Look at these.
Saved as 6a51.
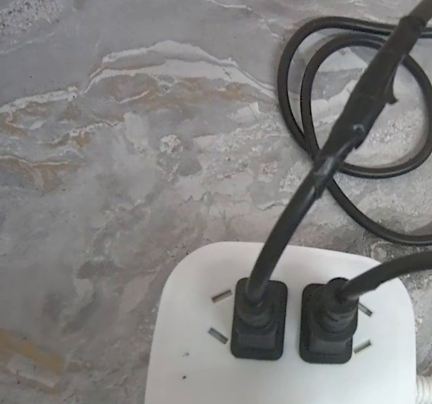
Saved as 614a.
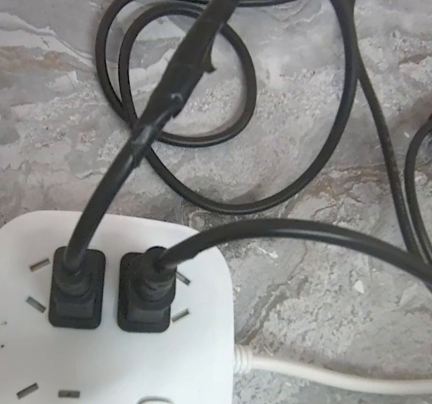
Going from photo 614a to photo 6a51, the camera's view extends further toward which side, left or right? Left.
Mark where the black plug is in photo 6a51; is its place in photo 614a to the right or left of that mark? Left.
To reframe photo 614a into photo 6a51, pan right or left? Left.
